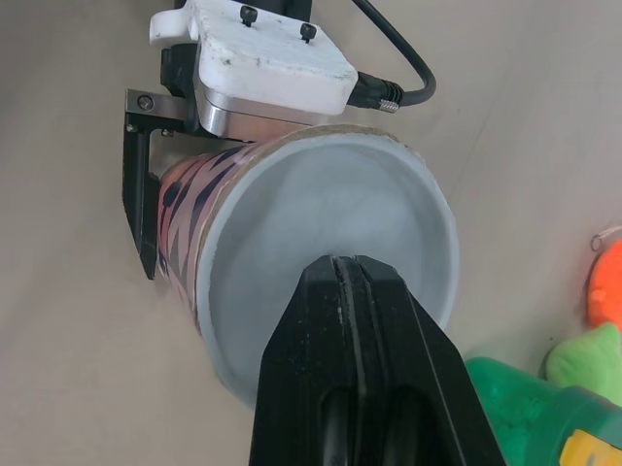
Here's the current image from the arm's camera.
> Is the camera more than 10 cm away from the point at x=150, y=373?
yes
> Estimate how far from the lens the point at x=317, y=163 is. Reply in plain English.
Along the camera's viewing axis, the point at x=317, y=163 is 9.7 cm out.
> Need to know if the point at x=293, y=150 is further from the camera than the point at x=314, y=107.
no
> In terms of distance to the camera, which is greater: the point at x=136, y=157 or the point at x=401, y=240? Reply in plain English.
Depth comparison of the point at x=136, y=157 and the point at x=401, y=240: the farther is the point at x=136, y=157.
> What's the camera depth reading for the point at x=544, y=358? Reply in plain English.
In this image, the depth of the point at x=544, y=358 is roughly 38.7 cm.
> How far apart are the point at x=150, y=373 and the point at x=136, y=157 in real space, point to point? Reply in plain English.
A string stretched from the point at x=150, y=373 to the point at x=136, y=157 would measure 11.6 cm.
